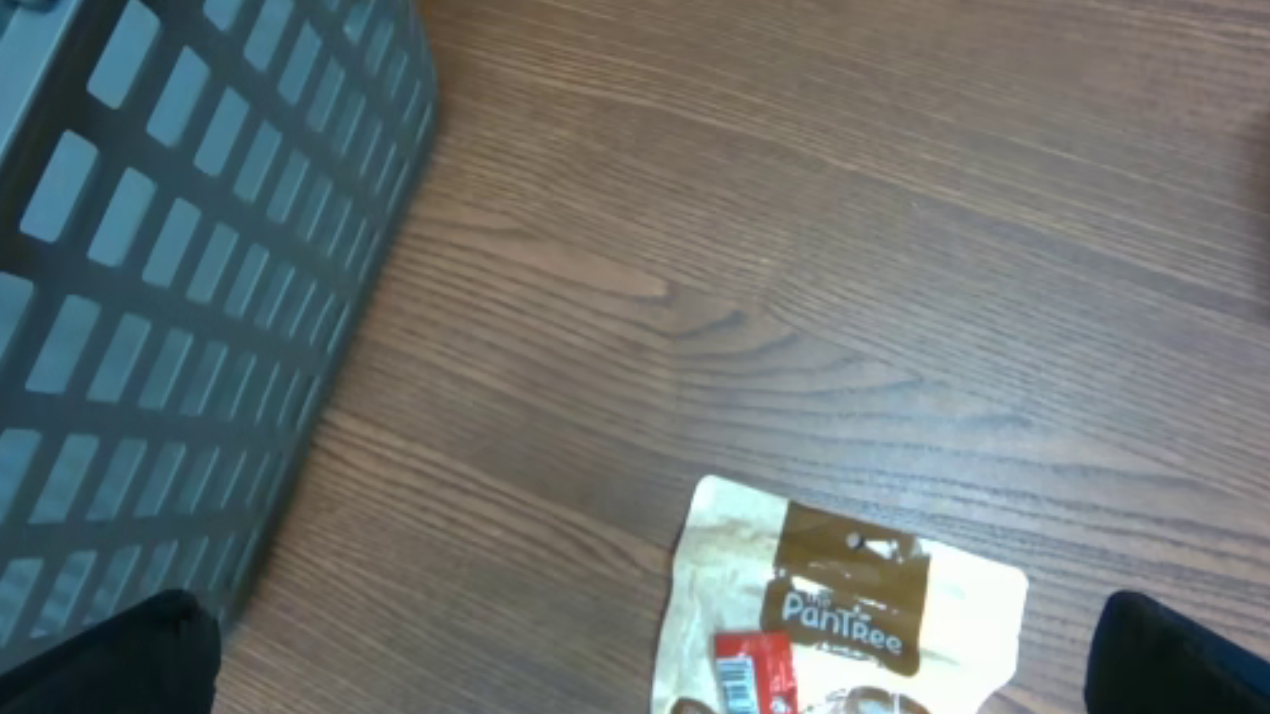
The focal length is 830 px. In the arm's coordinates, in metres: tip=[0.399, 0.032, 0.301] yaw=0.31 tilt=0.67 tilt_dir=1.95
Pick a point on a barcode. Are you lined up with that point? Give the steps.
Barcode: at (732, 666)
Where the gripper would land if it went straight down: (669, 551)
Gap right in the image ≈ 0.028 m
Gap up in the image ≈ -0.049 m
Image right, in the arm's axes = (cos(yaw), sin(yaw)) = (cos(0.31), sin(0.31)) = (0.952, 0.305)
Image up, in the arm's axes = (-sin(yaw), cos(yaw)) = (-0.305, 0.952)
Move = gap right × image right + gap up × image up = 0.028 × (0.952, 0.305) + (-0.049) × (-0.305, 0.952) = (0.042, -0.038) m
New position = tip + move = (0.399, 0.032) + (0.042, -0.038) = (0.441, -0.006) m
Length of the move = √(0.042² + (-0.038)²) = 0.057 m
Lined up (within 0.02 m)? 0.057 ≥ 0.02, so no
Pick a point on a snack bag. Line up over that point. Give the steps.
Snack bag: at (842, 623)
Where the gripper would land if it went straight down: (669, 551)
Gap right in the image ≈ 0.077 m
Gap up in the image ≈ -0.030 m
Image right, in the arm's axes = (cos(yaw), sin(yaw)) = (cos(0.31), sin(0.31)) = (0.952, 0.305)
Image up, in the arm's axes = (-sin(yaw), cos(yaw)) = (-0.305, 0.952)
Move = gap right × image right + gap up × image up = 0.077 × (0.952, 0.305) + (-0.030) × (-0.305, 0.952) = (0.082, -0.005) m
New position = tip + move = (0.399, 0.032) + (0.082, -0.005) = (0.481, 0.027) m
Length of the move = √(0.082² + (-0.005)²) = 0.082 m
Lined up before moving (within 0.02 m)? 0.082 ≥ 0.02, so no
